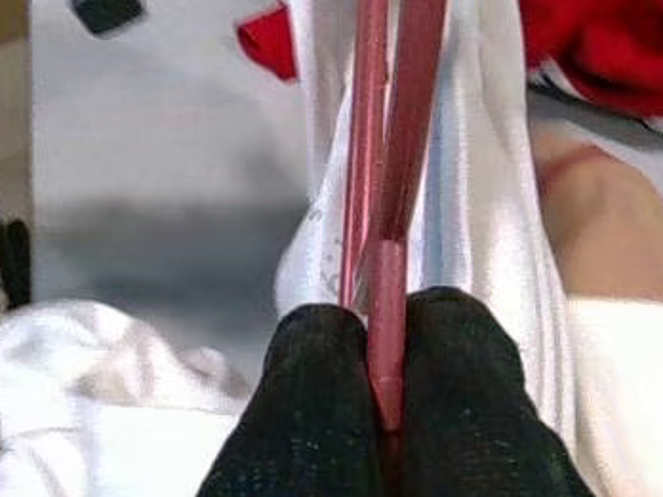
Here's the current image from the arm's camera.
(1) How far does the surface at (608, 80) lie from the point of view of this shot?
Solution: Its depth is about 0.36 m.
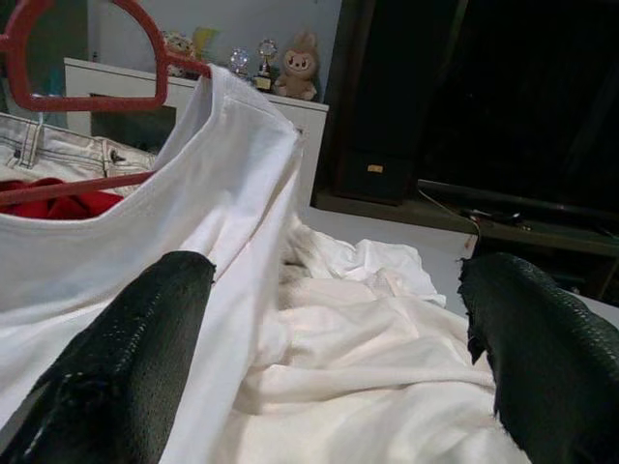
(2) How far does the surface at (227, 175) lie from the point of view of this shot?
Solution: Its depth is about 0.29 m.
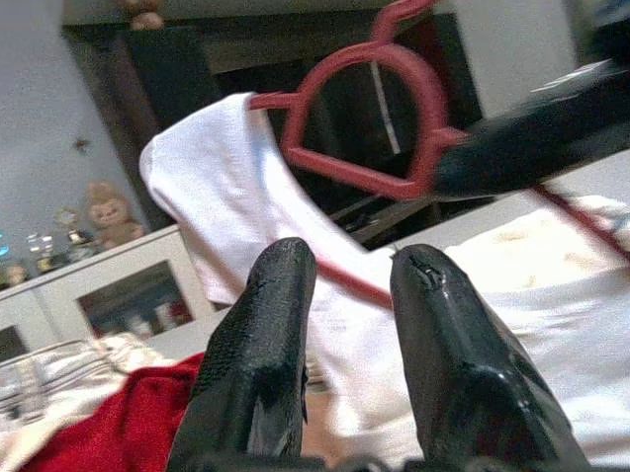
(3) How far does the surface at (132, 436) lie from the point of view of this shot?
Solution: Its depth is about 0.27 m.
